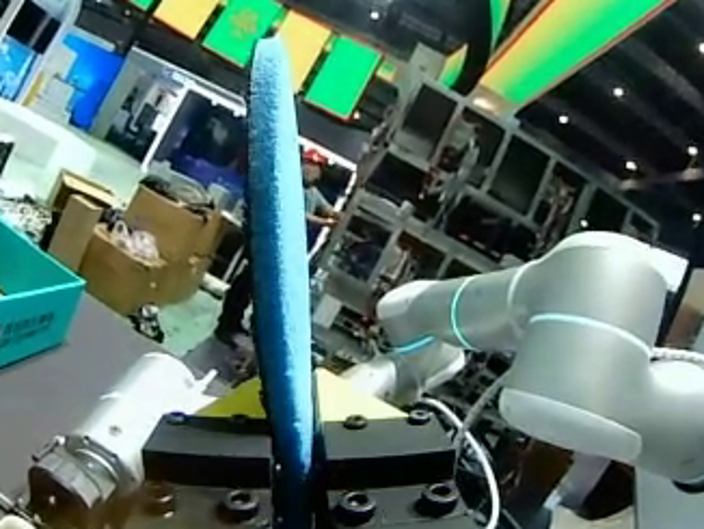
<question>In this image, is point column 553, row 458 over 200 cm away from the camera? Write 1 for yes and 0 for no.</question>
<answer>1</answer>
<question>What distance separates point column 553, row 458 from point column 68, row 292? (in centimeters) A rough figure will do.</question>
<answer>318 cm</answer>
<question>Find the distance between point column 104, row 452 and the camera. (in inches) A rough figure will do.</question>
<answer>15 in</answer>
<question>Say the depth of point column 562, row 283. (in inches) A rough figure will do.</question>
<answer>14 in</answer>
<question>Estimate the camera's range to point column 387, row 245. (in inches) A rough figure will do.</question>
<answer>95 in</answer>
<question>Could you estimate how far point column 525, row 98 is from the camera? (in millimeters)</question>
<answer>5936 mm</answer>
